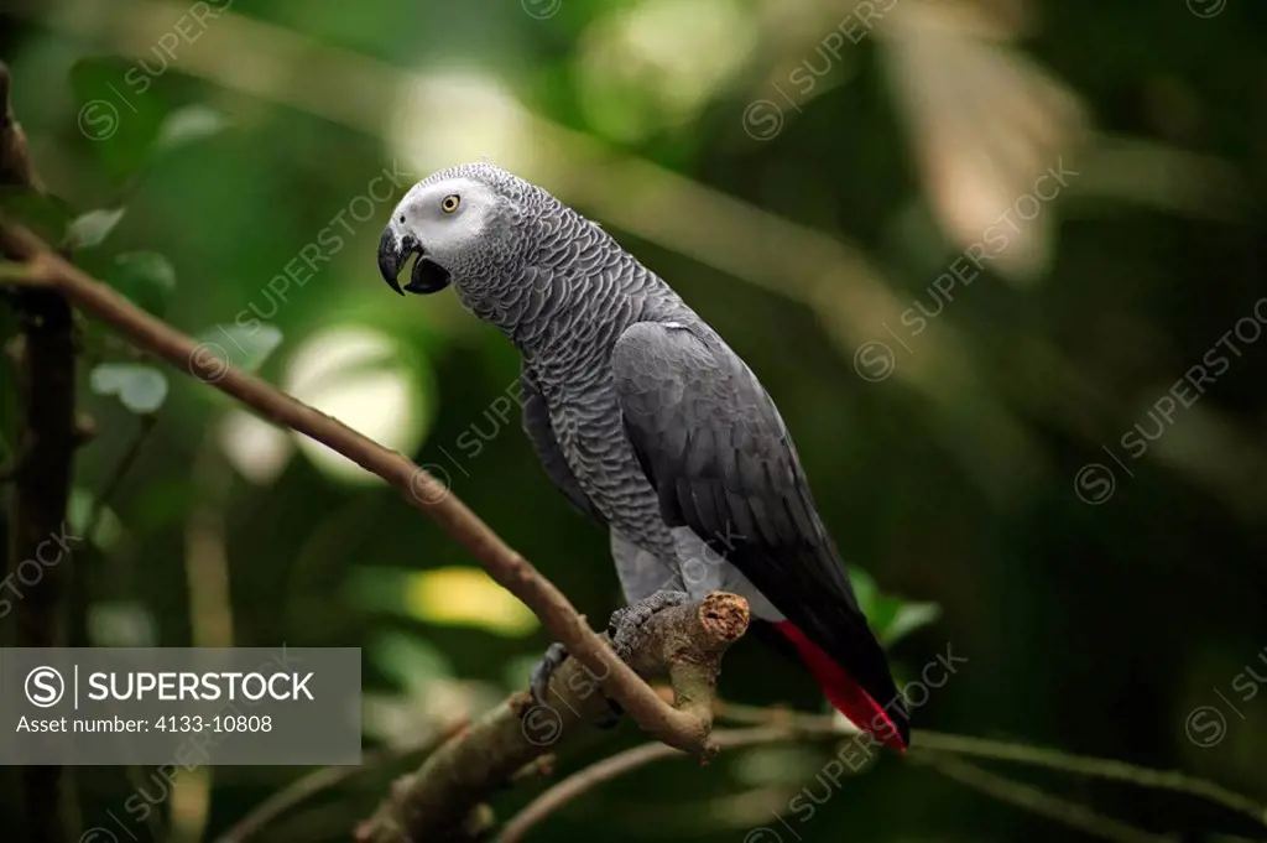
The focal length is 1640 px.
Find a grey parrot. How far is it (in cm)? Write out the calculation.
Pixel: (646, 422)
Edges: (433, 173), (905, 747)
Span in the image = √((905 - 433)² + (747 - 173)²) = 743 px
Physical span ≈ 31.0 cm
Distance = focal length × physical span / span in the image = 1640 × 31.0 / 743 = 68.4 cm
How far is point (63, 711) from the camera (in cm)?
69.9
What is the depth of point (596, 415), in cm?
70.3
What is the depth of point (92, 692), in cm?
70.1
